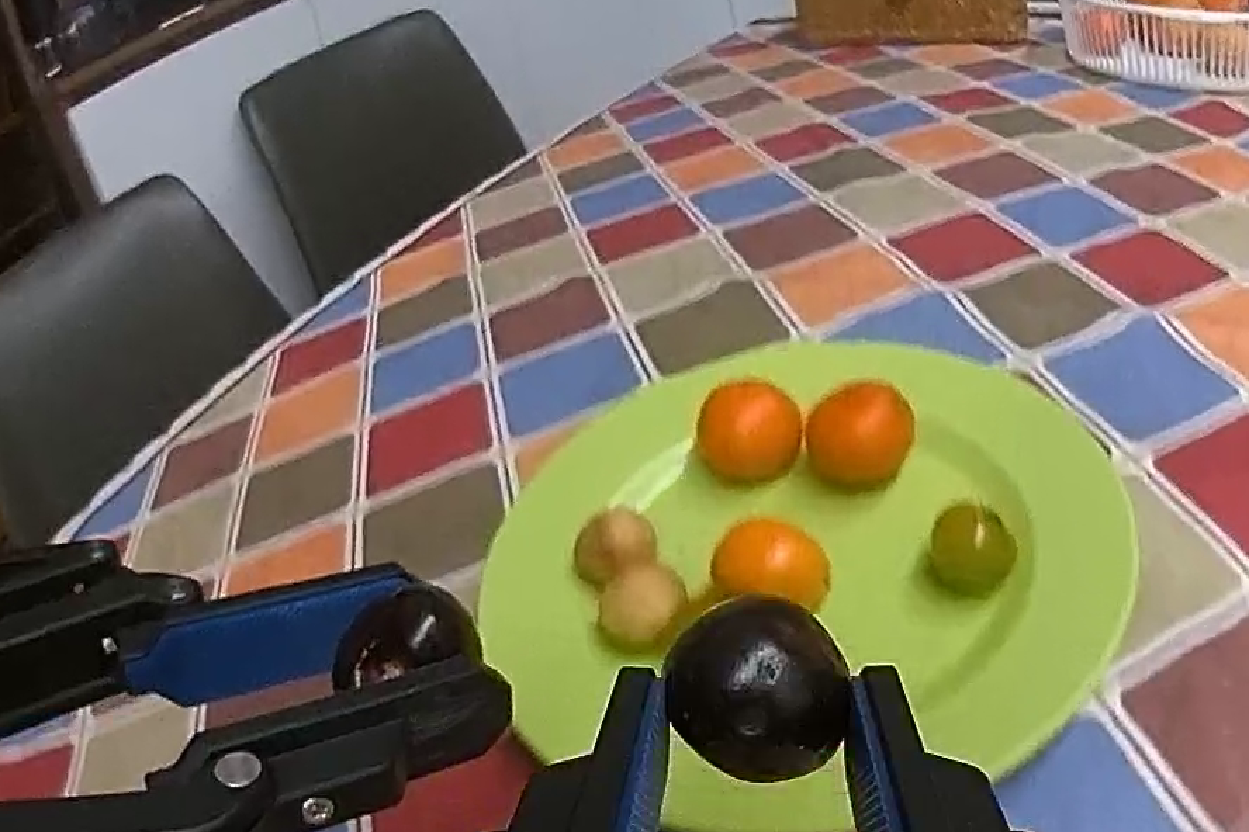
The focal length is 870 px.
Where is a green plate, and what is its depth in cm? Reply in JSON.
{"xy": [996, 672], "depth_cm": 23.6}
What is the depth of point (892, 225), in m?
0.498
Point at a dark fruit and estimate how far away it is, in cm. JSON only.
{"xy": [754, 679], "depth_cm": 11.4}
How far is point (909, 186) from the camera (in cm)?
54.1
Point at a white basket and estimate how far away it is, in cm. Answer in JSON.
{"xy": [1161, 44], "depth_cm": 66.1}
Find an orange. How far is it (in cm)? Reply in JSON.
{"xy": [864, 425], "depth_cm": 30.2}
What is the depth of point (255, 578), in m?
0.349
